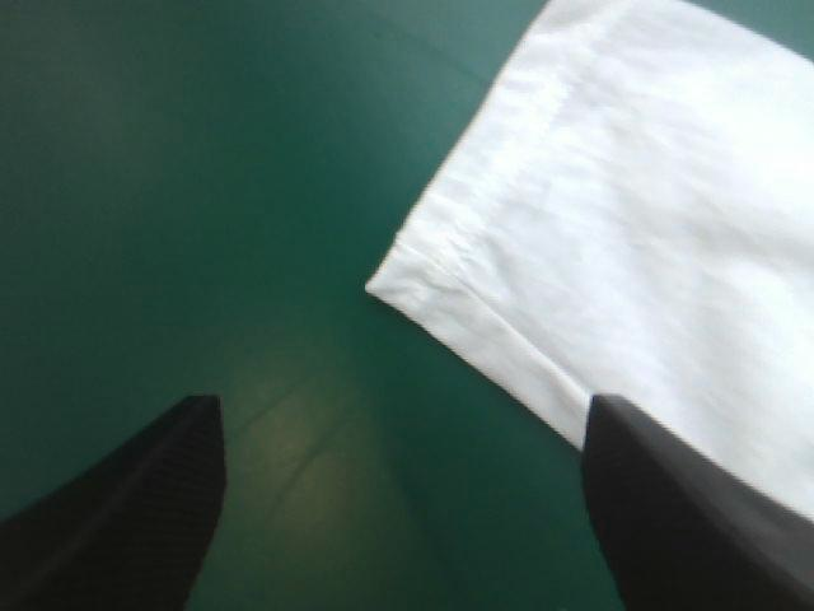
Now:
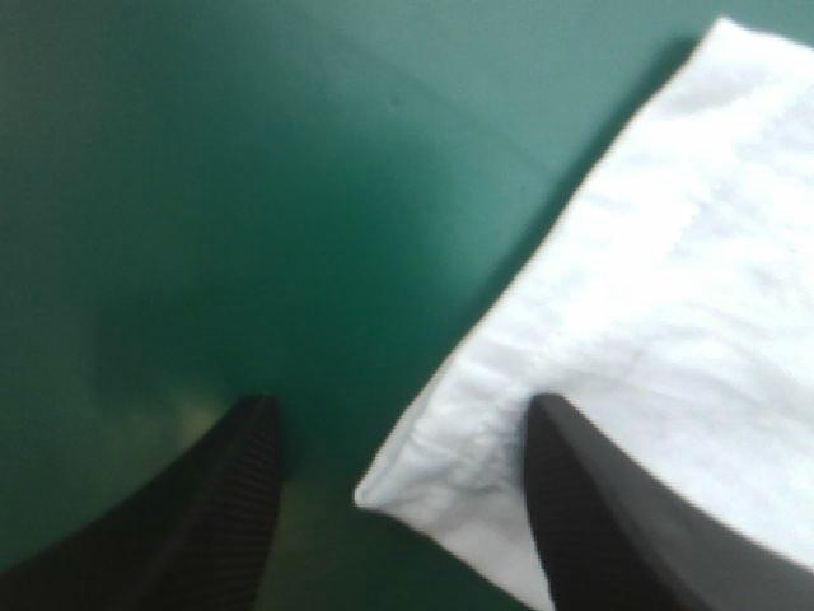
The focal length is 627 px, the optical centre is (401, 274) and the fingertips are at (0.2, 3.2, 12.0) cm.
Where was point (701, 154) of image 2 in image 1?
[572, 52]
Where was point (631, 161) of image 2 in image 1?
[527, 60]
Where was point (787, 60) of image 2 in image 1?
out of view
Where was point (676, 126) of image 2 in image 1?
[554, 36]
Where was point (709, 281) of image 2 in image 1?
[586, 136]
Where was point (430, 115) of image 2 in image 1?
[402, 40]
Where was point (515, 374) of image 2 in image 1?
[465, 202]
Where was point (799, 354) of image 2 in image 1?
[648, 183]
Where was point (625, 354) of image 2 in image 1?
[538, 186]
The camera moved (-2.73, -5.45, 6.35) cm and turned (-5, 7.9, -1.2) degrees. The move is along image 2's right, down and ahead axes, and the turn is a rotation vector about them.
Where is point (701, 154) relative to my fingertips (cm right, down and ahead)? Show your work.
Match in image 1: (572, 52)
Lens distortion: small
Without the rotation = (572, 52) rotated by (5, -7.9, 1.2) degrees = (491, -2)
Shift in x = 491 - 701 = -210 px
Pixels from centre = 491 - 401 = 90 px
Depth = (focal length × move right - pixels from centre × move ahead) / shift = (627 × (-2.73) - 90 × 6.35) / (-210) = (-1711.71 - 571.5) / (-210) = -2283.21 / (-210) = 10.9 cm
Right of the camera = (x - centre x) × depth / focal length = (701 - 401) × 10.9 / 627 = 5.2 cm
Down from the camera = (y - centre y) × depth / focal length = (154 - 274) × 10.9 / 627 = -2.1 cm
Offset = (right, down, depth) - fingertips = (5.2, -2.1, 10.9) - (0.2, 3.2, 12.0) = (5.0, -5.3, -1.1) cm
Between the fingers? no
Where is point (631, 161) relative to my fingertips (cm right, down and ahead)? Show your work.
Match in image 1: (527, 60)
Lens distortion: small
Without the rotation = (527, 60) rotated by (5, -7.9, 1.2) degrees = (447, 3)
Shift in x = 447 - 631 = -184 px
Pixels from centre = 447 - 401 = 46 px
Depth = (focal length × move right - pixels from centre × move ahead) / shift = (627 × (-2.73) - 46 × 6.35) / (-184) = (-1711.71 - 292.1) / (-184) = -2003.81 / (-184) = 10.9 cm
Right of the camera = (x - centre x) × depth / focal length = (631 - 401) × 10.9 / 627 = 4.0 cm
Down from the camera = (y - centre y) × depth / focal length = (161 - 274) × 10.9 / 627 = -2.0 cm
Offset = (right, down, depth) - fingertips = (4.0, -2.0, 10.9) - (0.2, 3.2, 12.0) = (3.8, -5.2, -1.1) cm
Between the fingers? no
